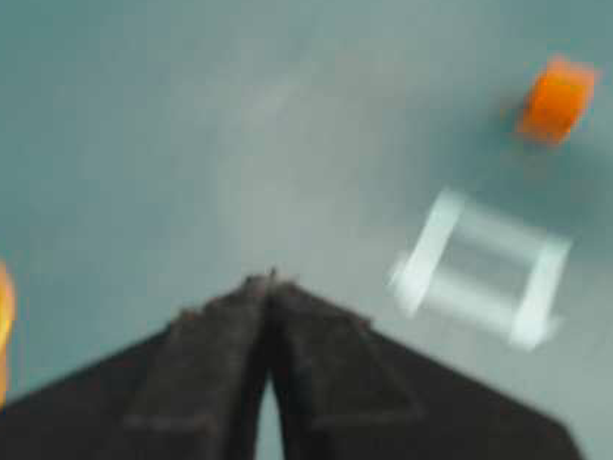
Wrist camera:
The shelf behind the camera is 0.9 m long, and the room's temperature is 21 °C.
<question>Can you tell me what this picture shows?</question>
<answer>A blurry view past dark gripper fingers shows a grey-green surface with a white frame-like object, a small orange object and part of a yellow-orange object at the left edge.</answer>
<question>Please give distance of the spot at pixel (456, 28) from the spot near (557, 99).</question>
<answer>8.1 centimetres</answer>
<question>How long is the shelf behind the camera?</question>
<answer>0.9 m</answer>
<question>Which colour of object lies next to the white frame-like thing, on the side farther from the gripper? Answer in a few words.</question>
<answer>A small orange object</answer>
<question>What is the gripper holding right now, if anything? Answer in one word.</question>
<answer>Nothing</answer>
